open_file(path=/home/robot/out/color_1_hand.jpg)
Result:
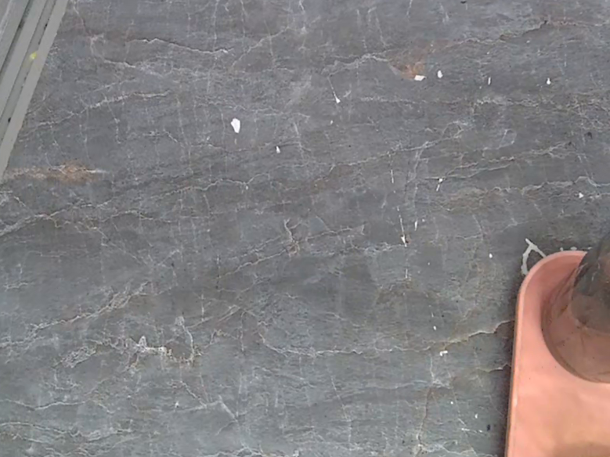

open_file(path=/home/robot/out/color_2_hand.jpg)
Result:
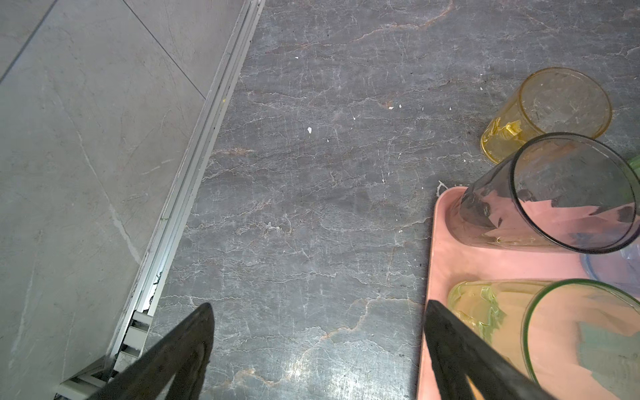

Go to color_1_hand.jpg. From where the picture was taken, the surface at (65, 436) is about 29cm away.
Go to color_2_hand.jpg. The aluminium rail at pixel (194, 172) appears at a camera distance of 37cm.
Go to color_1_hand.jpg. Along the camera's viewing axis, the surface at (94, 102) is 37cm out.
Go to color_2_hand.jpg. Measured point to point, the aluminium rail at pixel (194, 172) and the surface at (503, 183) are 40cm apart.
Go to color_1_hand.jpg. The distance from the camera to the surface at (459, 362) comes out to 31cm.
